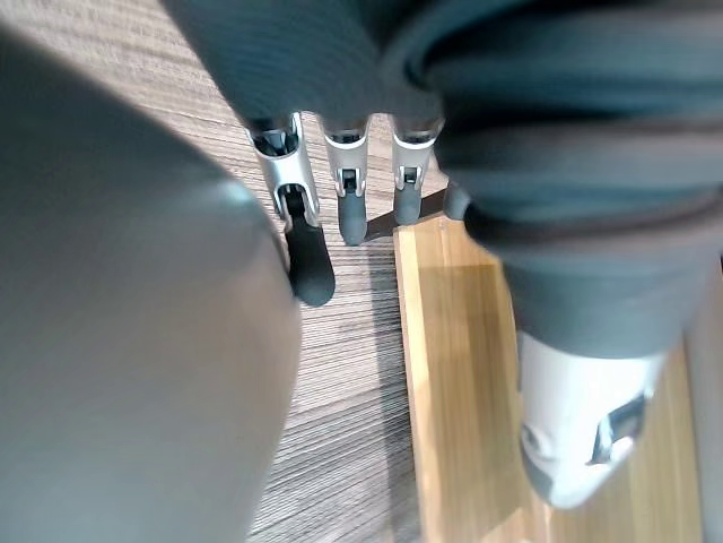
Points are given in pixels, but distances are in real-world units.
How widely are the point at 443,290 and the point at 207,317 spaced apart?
0.40 meters

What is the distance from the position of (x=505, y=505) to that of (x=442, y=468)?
0.426 feet

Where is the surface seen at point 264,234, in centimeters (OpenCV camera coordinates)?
(-3.8, -1.7, 12.2)

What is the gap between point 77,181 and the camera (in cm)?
7.2

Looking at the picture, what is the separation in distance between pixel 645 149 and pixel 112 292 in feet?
0.32

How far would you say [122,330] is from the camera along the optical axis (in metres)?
0.07

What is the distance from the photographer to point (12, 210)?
0.197 feet

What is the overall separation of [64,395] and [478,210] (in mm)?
85

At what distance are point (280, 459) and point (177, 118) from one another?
413 millimetres

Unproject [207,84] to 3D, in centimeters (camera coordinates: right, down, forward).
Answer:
(-19.3, -23.0, 40.0)

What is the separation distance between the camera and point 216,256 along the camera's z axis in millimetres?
98

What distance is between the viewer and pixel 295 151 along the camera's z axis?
10.7 centimetres

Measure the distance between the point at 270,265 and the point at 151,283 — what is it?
44 mm

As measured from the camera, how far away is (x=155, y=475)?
0.239 ft

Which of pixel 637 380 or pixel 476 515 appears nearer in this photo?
pixel 637 380

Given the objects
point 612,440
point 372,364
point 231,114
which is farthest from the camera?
point 372,364

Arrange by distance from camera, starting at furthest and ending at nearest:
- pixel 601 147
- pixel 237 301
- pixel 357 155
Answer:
pixel 357 155 > pixel 237 301 > pixel 601 147

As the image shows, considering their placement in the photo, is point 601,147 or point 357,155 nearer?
point 601,147

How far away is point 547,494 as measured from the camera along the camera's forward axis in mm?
114

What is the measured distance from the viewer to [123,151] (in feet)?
0.28

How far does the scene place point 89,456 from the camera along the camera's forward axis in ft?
0.20

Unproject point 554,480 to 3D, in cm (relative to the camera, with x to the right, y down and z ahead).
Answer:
(5.6, 6.1, 10.4)

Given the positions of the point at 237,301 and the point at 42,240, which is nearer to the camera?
the point at 42,240
